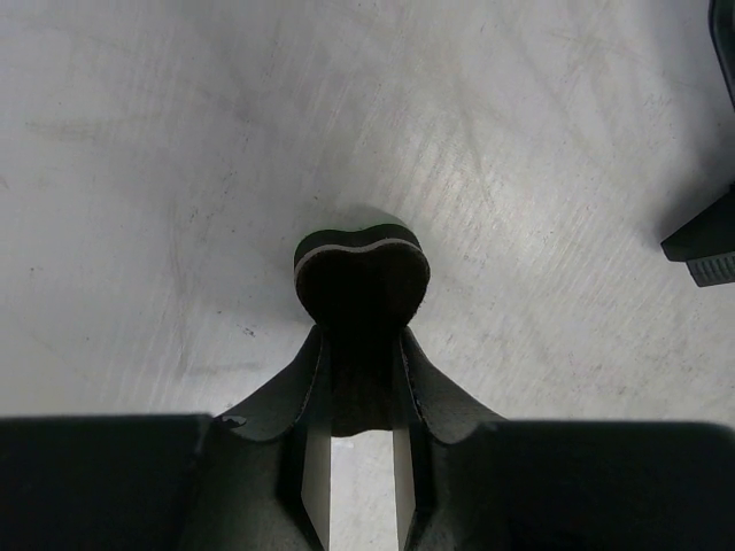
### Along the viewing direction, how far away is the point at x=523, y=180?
Roughly 0.144m.

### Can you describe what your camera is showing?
My gripper is closed around a dark, curvy-edged object over a pale, scuffed surface, with part of another black object at the right edge.

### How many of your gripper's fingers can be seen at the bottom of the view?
Two fingers.

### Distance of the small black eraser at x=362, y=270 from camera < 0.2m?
yes

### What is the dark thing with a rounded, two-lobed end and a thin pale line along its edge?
It looks like a small black board eraser with a narrow middle.

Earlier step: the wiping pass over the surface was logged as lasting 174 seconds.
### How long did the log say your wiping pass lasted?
The wiping pass was logged as lasting 174 seconds.

